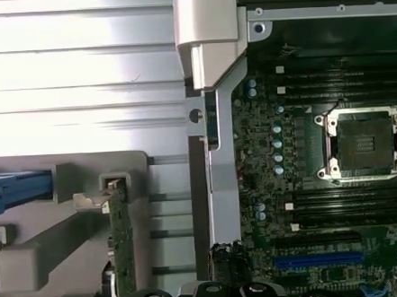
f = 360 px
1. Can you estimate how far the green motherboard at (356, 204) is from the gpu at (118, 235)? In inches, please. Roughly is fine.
9
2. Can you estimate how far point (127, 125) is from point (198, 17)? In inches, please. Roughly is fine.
8
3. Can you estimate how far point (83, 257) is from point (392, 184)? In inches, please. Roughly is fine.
13
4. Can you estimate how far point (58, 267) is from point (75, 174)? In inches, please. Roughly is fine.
4
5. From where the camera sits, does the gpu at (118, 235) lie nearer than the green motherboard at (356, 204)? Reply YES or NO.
YES
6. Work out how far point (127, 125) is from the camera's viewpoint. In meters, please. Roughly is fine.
0.38
